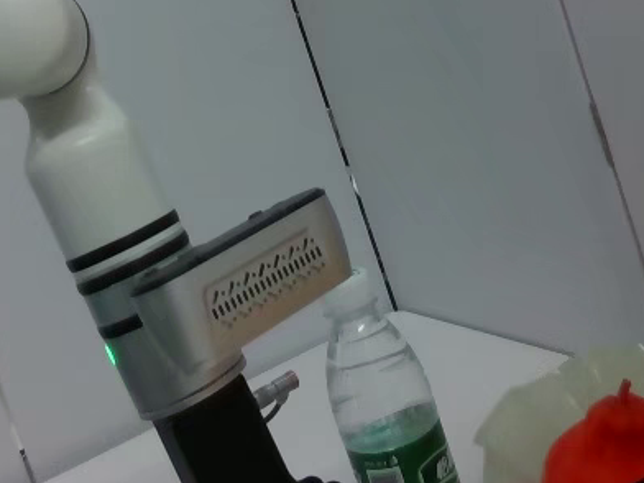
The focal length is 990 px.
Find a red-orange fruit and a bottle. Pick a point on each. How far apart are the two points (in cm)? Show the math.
Red-orange fruit: at (611, 439), depth ≈ 54.8 cm
Bottle: at (380, 404), depth ≈ 58.1 cm
Difference in the image plane ≈ 12.3 cm
Depth difference = 58.1 − 54.8 = 3.3 cm
Straight-line distance = √(difference in the image plane² + depth difference²) = √(12.3² + 3.3²) = 12.7 cm
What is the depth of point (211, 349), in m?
0.442
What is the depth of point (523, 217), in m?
0.815
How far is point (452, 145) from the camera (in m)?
0.874
